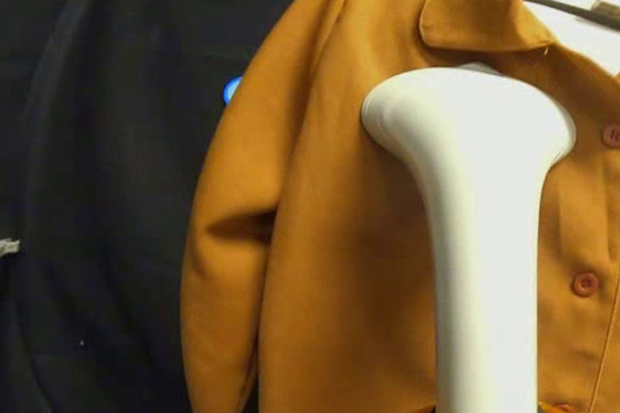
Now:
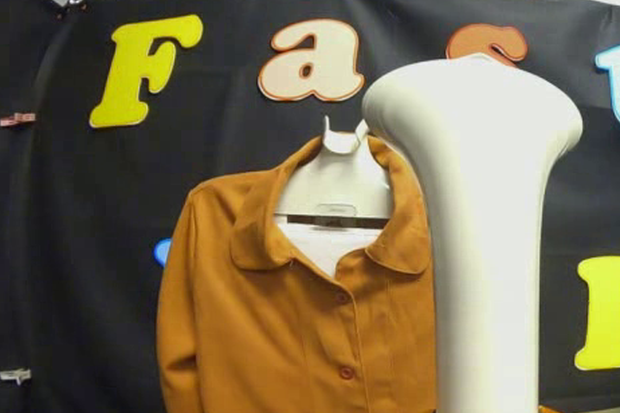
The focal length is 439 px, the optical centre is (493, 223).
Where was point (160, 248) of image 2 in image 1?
[232, 85]
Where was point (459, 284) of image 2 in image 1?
moved
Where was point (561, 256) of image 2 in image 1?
out of view
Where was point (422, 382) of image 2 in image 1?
out of view
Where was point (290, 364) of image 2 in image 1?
hidden
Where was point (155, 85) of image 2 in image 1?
out of view
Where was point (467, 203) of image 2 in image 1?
moved
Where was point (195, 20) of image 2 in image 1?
out of view
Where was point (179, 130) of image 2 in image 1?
out of view
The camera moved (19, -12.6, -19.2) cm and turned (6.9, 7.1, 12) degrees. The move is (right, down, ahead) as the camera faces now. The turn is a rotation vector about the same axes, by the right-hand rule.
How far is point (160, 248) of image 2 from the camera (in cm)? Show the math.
Match in image 1: (232, 85)
Lens distortion: too large to triangulate
Depth by eye ~ 69.8 cm
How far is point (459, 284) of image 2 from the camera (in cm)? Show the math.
Match in image 1: it moved, so can't triangulate
Depth by eye ~ 11.8 cm
